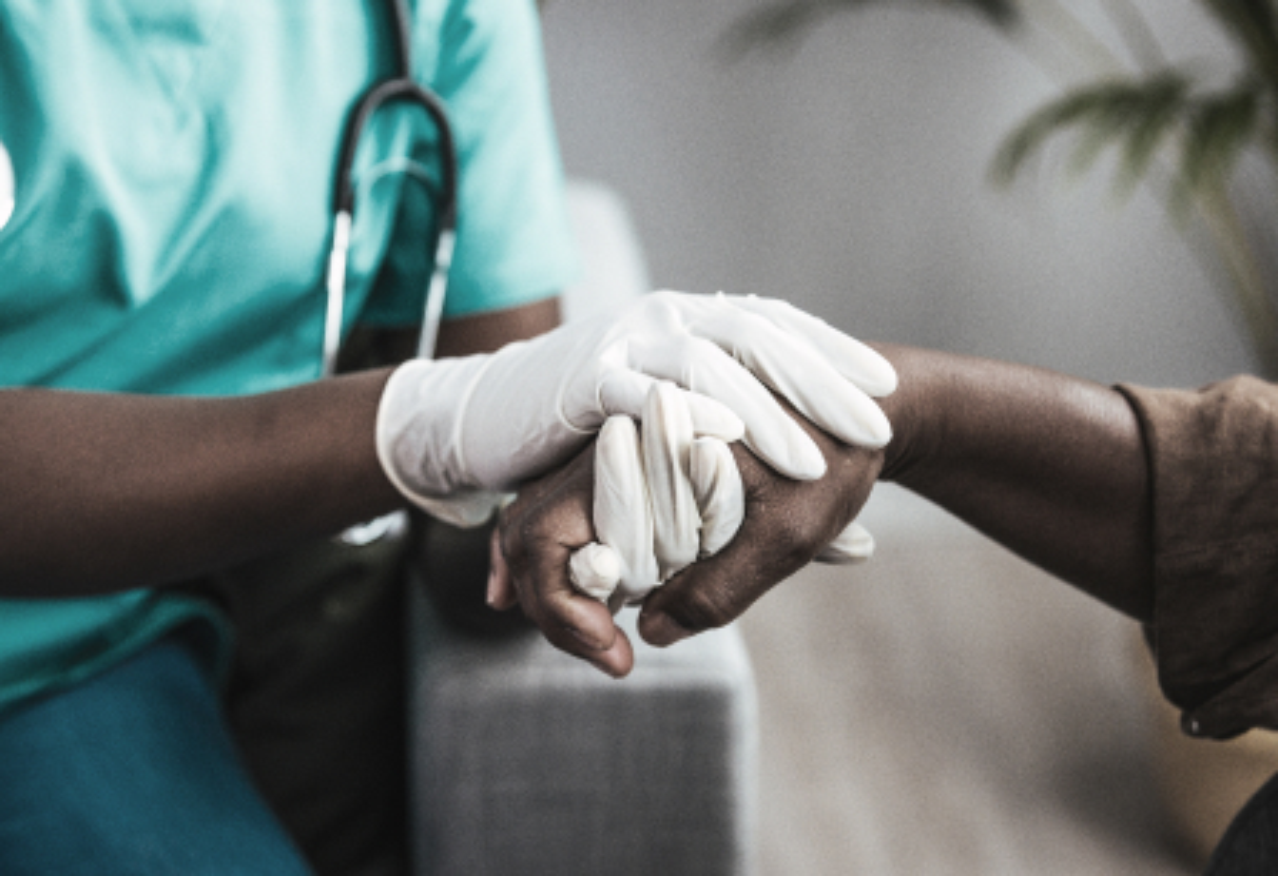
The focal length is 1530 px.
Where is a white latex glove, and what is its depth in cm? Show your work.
Position in the image: (617, 378)
Edge pixels: (377, 429), (885, 360)
Size in the image = sqrt((885 - 377)**2 + (429 - 360)**2) = 513 px
Actual size ~ 22.0 cm
Depth = focal length * actual size / size in the image = 1530 * 22.0 / 513 = 65.6 cm
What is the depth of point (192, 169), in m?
0.76
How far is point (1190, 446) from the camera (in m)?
0.69
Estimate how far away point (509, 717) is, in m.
0.72
